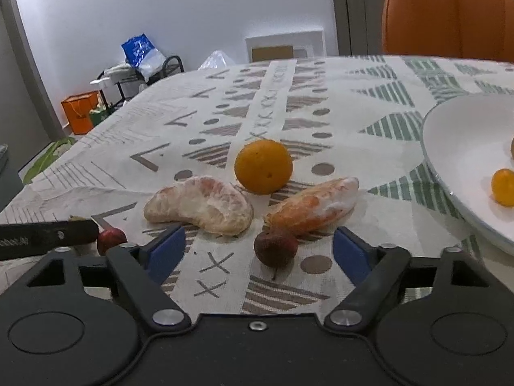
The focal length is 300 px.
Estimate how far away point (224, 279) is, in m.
0.177
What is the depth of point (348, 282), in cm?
15.9
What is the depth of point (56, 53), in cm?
211.8
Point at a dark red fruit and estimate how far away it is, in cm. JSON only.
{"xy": [108, 238], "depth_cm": 19.4}
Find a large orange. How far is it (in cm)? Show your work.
Position in the image: (264, 163)
Edge pixels: (237, 179), (289, 154)
Apparent size = √((289 - 237)² + (179 - 154)²) = 58 px
True size ≈ 4.4 cm
Distance = focal length · true size / apparent size = 300 · 4.4 / 58 = 22.8 cm
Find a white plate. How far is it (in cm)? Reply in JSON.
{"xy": [468, 134], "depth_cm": 22.2}
